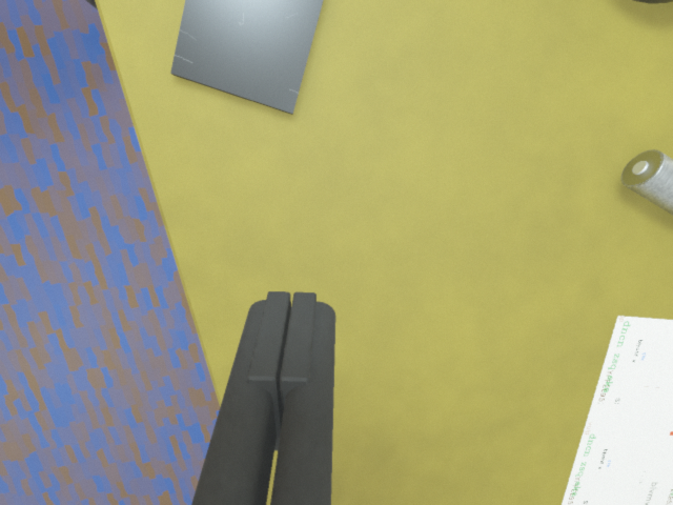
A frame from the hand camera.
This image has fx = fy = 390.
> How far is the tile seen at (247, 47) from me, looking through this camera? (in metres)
0.168 metres
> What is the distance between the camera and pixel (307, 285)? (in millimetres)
201 millimetres
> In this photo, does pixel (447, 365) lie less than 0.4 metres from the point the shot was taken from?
Yes
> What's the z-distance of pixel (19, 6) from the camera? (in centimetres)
83.3 centimetres
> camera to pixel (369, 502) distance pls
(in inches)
9.4 inches
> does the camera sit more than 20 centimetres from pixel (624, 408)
Yes
